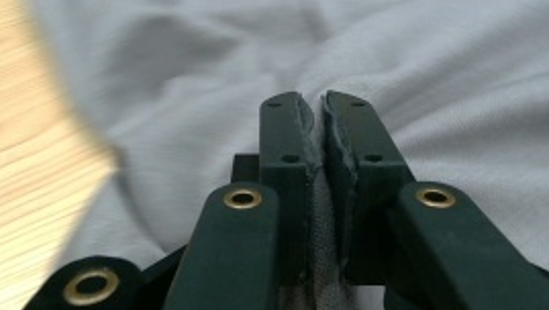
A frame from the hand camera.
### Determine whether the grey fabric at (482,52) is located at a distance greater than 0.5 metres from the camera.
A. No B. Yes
A. No

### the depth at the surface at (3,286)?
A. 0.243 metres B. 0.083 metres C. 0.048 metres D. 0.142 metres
D. 0.142 metres

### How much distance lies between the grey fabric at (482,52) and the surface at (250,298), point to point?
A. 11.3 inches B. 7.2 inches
B. 7.2 inches

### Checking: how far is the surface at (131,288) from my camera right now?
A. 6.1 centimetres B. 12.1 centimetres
A. 6.1 centimetres

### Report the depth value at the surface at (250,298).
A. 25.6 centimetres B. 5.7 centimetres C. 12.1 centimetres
B. 5.7 centimetres

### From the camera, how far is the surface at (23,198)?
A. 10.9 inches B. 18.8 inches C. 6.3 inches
C. 6.3 inches

